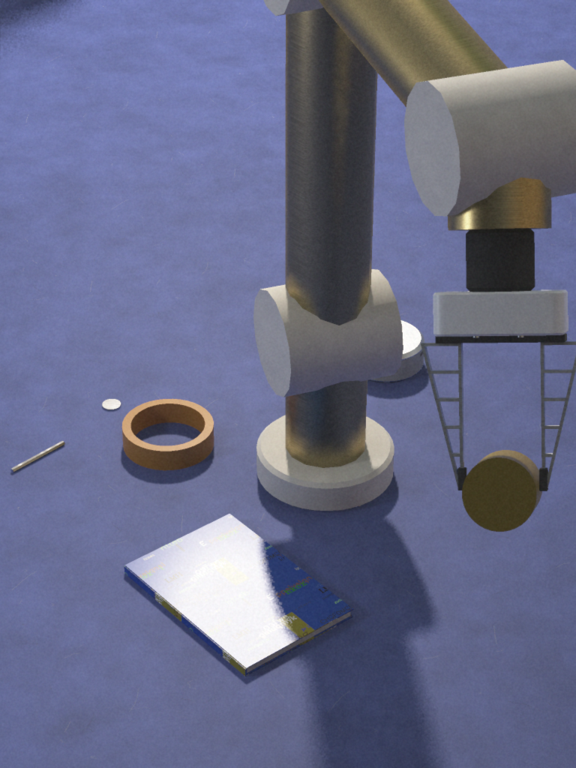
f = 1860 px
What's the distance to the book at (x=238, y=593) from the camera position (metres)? 1.70 m
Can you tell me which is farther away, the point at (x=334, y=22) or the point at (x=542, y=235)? The point at (x=542, y=235)
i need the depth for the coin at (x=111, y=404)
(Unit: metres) 1.97 m
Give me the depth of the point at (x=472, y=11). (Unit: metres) 2.87 m
